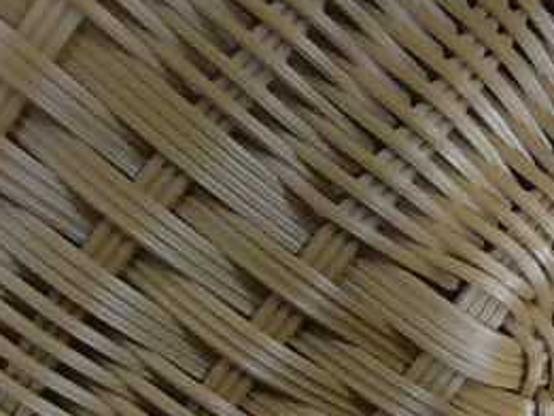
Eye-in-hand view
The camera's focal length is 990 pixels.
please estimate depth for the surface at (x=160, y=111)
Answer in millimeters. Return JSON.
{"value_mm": 190}
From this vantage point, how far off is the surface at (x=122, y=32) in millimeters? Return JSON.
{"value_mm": 189}
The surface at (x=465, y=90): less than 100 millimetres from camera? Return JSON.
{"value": false}
